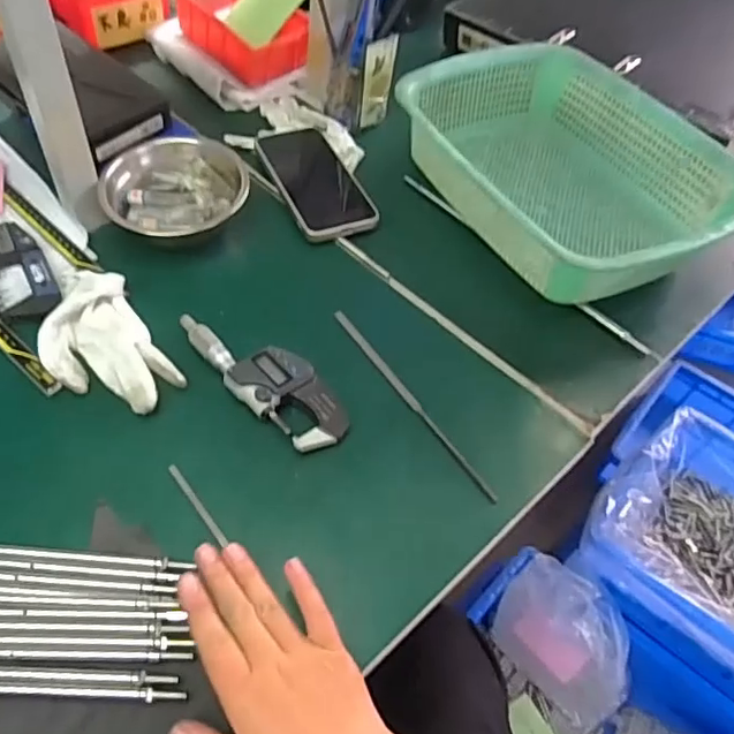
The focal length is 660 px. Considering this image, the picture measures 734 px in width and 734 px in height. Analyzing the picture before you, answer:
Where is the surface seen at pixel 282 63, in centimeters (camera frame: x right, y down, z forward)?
(-9.8, -33.6, 72.1)

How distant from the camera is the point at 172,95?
27.63 inches

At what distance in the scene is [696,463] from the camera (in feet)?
3.461

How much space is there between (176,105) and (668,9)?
1.808 meters

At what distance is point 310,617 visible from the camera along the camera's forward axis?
1.230ft

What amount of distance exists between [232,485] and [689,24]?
2.061 meters

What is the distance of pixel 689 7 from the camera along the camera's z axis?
1934 mm

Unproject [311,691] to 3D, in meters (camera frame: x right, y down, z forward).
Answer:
(-0.032, 0.172, 0.346)

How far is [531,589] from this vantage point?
0.857m

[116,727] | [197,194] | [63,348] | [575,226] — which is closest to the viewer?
[116,727]

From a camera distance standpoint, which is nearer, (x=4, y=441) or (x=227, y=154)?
(x=4, y=441)

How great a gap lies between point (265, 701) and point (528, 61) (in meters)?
0.619

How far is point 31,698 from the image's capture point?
353 mm

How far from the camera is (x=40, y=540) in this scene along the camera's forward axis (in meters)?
0.416

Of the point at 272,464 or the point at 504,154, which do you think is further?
the point at 504,154

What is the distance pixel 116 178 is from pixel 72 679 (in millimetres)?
397

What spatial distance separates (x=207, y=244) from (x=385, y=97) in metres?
0.244

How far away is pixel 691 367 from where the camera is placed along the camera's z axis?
1.344 meters

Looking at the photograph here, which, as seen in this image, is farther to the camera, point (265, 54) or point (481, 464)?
point (265, 54)

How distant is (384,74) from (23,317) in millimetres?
414

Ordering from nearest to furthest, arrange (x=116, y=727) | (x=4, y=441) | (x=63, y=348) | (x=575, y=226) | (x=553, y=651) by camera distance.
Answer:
(x=116, y=727), (x=4, y=441), (x=63, y=348), (x=575, y=226), (x=553, y=651)

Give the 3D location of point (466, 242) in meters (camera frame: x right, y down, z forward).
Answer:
(0.084, -0.113, 0.607)

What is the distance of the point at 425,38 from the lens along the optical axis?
2.964 ft
